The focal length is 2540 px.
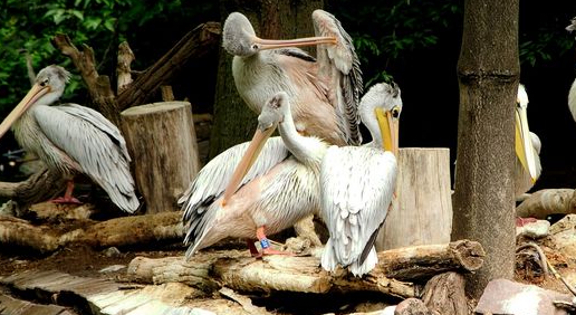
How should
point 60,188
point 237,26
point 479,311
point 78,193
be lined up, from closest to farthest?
1. point 479,311
2. point 237,26
3. point 60,188
4. point 78,193

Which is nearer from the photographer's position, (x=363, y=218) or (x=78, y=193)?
(x=363, y=218)

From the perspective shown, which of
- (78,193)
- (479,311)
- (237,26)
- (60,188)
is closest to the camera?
(479,311)

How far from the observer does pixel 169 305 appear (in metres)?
14.1

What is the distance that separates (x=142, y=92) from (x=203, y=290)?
4731 millimetres

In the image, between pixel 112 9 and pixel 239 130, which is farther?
pixel 112 9

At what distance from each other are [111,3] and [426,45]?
538 centimetres

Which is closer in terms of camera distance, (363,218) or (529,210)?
(363,218)

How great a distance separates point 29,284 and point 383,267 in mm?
3273

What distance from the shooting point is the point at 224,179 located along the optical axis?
14342 millimetres

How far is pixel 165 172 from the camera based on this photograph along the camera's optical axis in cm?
1743

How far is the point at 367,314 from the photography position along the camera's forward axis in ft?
42.4

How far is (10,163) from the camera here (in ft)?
131

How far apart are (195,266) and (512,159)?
2283 millimetres

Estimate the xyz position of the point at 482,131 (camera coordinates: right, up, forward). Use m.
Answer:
(1.00, 0.13, 13.05)

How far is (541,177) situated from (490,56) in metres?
20.5

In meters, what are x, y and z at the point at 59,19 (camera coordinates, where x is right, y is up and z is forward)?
(-3.08, 1.86, 34.41)

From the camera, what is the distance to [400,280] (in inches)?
517

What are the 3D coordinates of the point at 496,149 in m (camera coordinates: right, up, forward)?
(1.07, 0.04, 13.05)

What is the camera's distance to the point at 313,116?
15.8 m

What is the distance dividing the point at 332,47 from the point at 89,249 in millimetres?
2309

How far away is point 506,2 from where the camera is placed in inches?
509

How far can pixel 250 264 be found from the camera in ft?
45.8
